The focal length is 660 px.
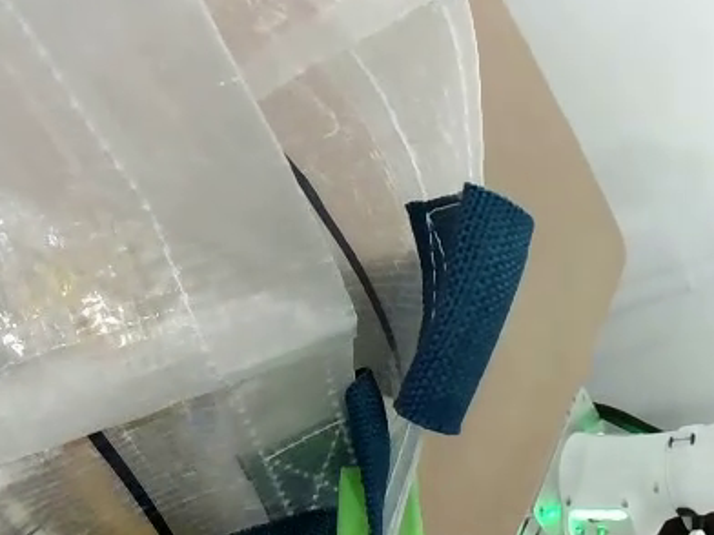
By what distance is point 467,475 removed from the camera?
442 mm

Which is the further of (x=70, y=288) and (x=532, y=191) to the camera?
(x=532, y=191)

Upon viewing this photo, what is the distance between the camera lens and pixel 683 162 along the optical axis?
122.1cm

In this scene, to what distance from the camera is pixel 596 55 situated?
46.09 inches

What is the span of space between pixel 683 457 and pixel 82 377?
26.74 inches

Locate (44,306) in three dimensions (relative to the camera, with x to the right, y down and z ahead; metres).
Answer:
(-0.130, 0.013, 0.252)

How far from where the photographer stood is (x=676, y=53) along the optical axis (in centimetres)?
109.7

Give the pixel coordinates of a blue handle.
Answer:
(461,312)

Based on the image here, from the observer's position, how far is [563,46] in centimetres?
119.1

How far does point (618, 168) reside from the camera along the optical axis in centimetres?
129.2

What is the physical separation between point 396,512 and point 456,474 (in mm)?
334

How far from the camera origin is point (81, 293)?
260 millimetres

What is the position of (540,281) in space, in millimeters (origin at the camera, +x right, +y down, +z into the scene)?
(169, 11, 592)

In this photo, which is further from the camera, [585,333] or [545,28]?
[545,28]

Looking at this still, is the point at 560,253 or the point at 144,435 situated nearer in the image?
the point at 144,435

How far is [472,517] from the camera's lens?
0.433 meters

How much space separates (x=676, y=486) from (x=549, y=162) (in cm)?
40.8

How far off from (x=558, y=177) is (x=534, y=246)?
12.3cm
